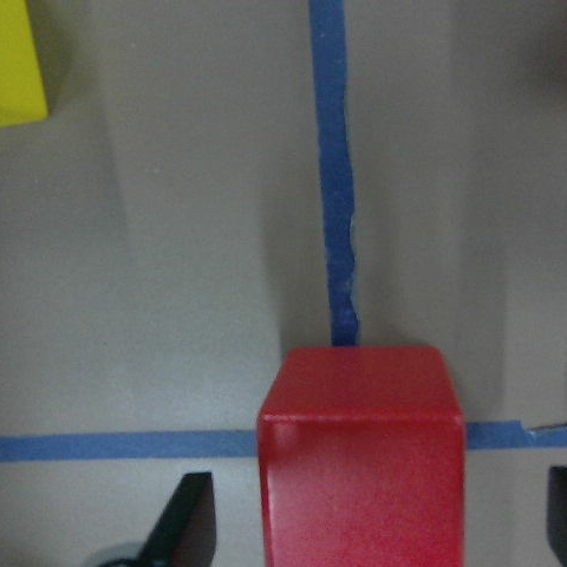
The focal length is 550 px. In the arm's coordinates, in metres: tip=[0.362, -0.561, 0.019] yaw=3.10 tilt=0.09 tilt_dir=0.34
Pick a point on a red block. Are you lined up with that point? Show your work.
Red block: pixel (360, 454)
Spot straight below the gripper: (377, 481)
Offset right in the image ~ -0.003 m
Offset up in the image ~ 0.022 m
Image right, in the arm's axes = (cos(yaw), sin(yaw)) = (cos(3.10), sin(3.10)) = (-0.999, 0.042)
Image up, in the arm's axes = (-sin(yaw), cos(yaw)) = (-0.042, -0.999)
Move = offset right * image right + offset up * image up = -0.003 * (-0.999, 0.042) + 0.022 * (-0.042, -0.999) = (0.002, -0.022) m
Target = tip + move = (0.362, -0.561) + (0.002, -0.022) = (0.364, -0.583) m
Length of the move = sqrt(0.002**2 + (-0.022)**2) = 0.022 m
Lined up (within 0.02 m)? 0.022 >= 0.02, so no
